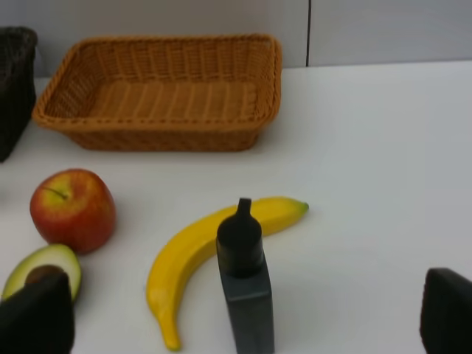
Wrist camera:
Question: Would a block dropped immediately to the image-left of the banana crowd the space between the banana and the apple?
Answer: Yes

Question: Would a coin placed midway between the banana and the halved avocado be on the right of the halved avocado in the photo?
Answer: Yes

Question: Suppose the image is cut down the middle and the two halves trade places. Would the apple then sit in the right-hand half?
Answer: Yes

